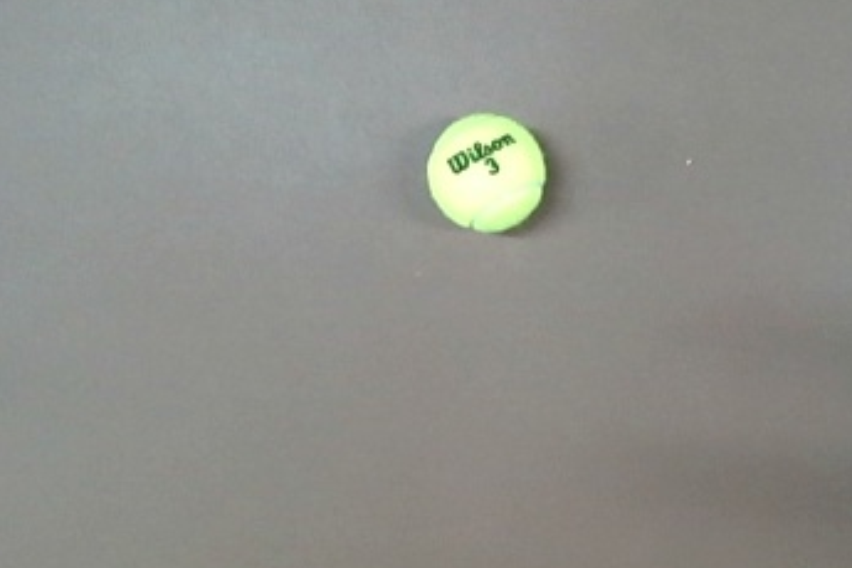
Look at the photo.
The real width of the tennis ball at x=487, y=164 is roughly 2.6 in.
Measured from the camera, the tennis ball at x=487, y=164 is 21.2 in away.
